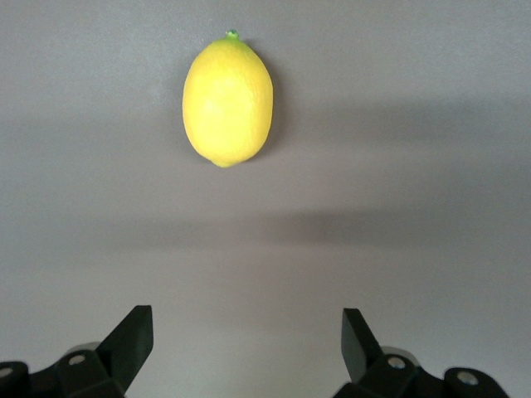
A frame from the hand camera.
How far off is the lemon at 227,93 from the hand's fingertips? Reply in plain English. Distance from the claw tips to the lemon at 227,93 is estimated at 13.6 centimeters.
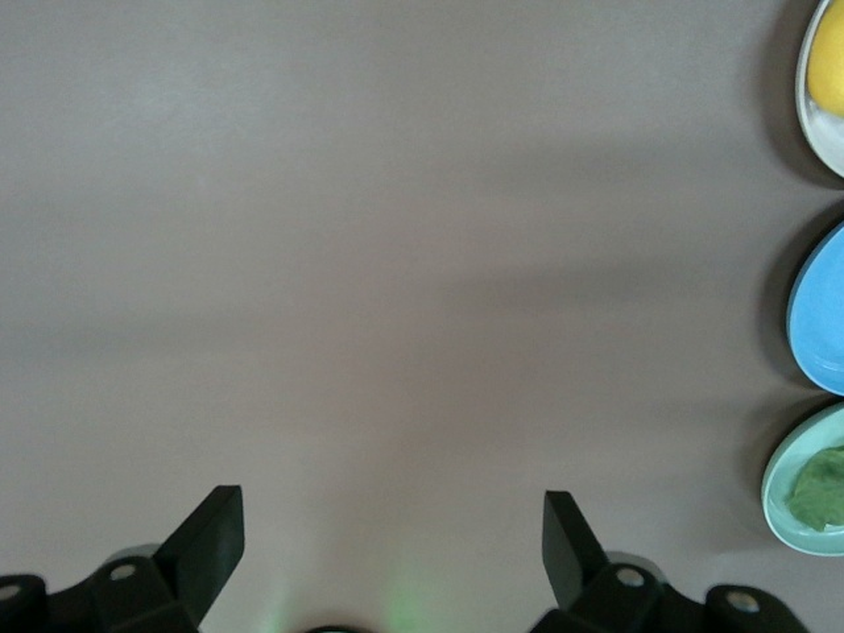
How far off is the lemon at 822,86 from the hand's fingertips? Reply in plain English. Distance from the claw tips to the lemon at 822,86 is estimated at 42.0 centimeters.
